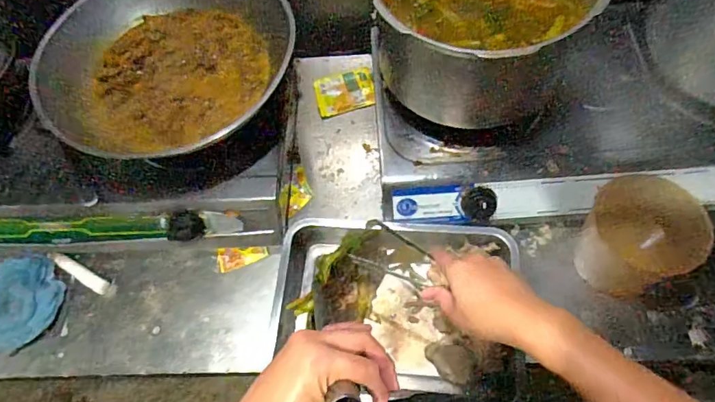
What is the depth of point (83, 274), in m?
0.77
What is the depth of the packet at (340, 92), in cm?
91.5
